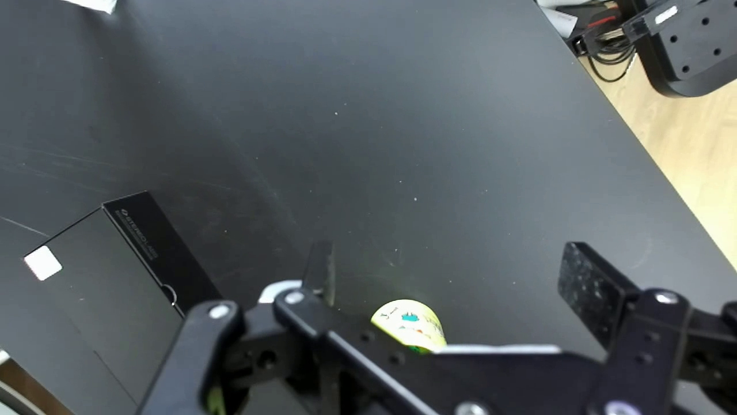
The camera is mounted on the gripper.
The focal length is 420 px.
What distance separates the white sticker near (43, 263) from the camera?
It's roughly 39.2 centimeters from the lens.
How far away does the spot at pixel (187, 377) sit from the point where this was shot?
About 8.5 centimeters from the camera.
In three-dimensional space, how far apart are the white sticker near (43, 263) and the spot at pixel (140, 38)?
Around 23.7 centimeters, point to point.
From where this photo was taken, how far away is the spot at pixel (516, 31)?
About 41.4 centimeters from the camera.
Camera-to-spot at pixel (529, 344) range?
48.1 centimeters.
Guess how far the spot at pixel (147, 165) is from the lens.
45.1 centimeters or so.
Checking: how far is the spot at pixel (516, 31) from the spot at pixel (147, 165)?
Around 40.3 centimeters, point to point.
